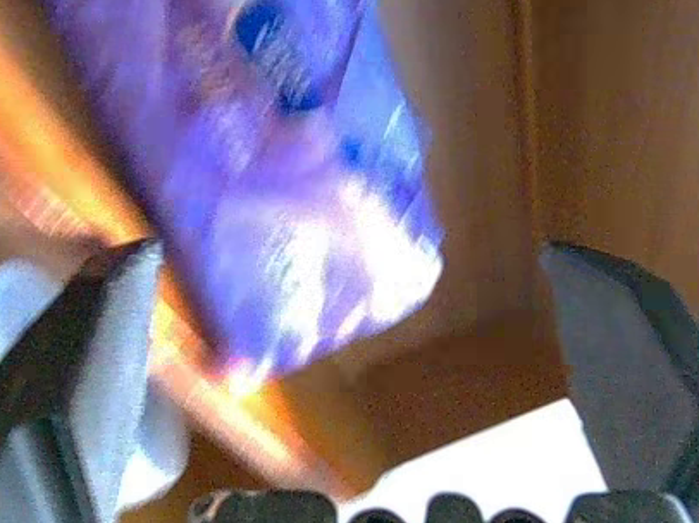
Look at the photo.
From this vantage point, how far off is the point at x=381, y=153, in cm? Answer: 15.0 cm.
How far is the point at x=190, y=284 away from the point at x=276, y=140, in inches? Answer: 1.4 in.
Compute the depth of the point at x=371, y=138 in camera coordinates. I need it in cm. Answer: 14.9 cm.
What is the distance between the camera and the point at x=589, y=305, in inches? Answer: 4.1 in.
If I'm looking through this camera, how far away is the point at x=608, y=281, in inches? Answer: 3.9 in.
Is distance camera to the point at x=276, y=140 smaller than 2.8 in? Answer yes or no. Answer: No.
